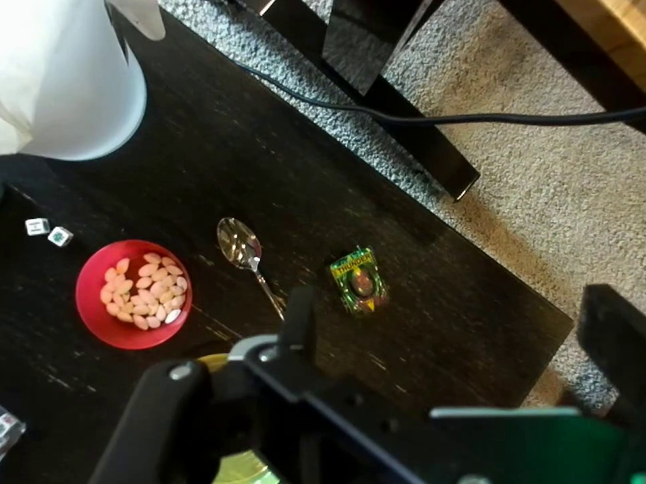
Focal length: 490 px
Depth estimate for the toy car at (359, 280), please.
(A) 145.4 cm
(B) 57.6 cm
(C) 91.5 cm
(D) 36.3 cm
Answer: B
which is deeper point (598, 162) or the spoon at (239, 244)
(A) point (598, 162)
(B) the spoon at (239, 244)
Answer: A
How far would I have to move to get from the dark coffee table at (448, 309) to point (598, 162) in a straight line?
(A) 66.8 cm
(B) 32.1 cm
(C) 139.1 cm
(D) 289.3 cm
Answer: A
